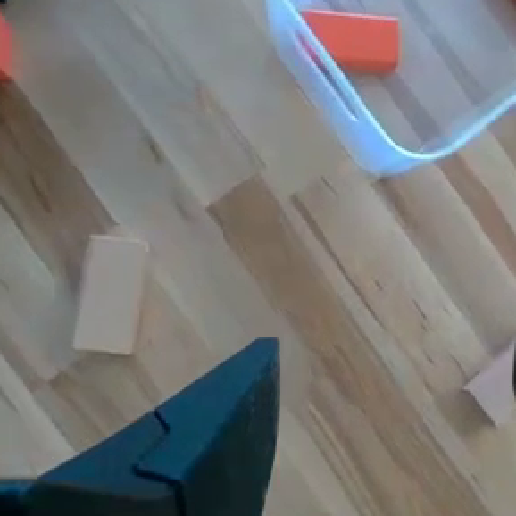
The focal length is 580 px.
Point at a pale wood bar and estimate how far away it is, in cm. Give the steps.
Pixel: (111, 291)
Opposite edges: (103, 352), (119, 236)
Span in pixels = √((119 - 103)² + (352 - 236)²) = 117 px
Physical span ≈ 6.4 cm
Depth = focal length · physical span / span in pixels = 580 · 6.4 / 117 = 31.7 cm
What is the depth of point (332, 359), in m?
0.347
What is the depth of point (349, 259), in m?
0.355
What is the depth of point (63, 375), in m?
0.314
